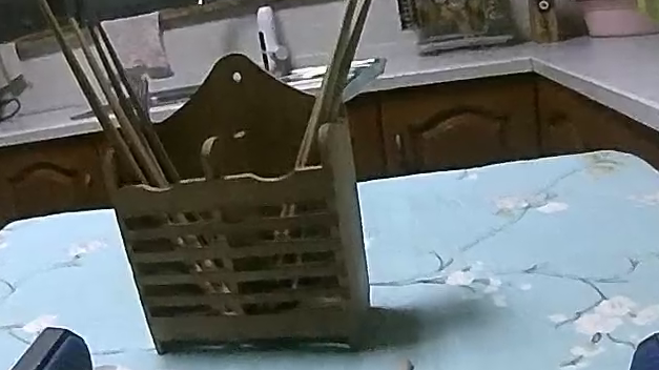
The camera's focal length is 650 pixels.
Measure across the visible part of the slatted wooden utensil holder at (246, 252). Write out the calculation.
Actual size ≈ 18.8 cm
Edges: (217, 62), (251, 344)
Size in the image = sqrt((251 - 217)^2 + (344 - 62)^2) = 284 px
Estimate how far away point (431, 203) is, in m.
0.646
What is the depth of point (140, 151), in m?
0.408
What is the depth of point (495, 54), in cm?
158.8
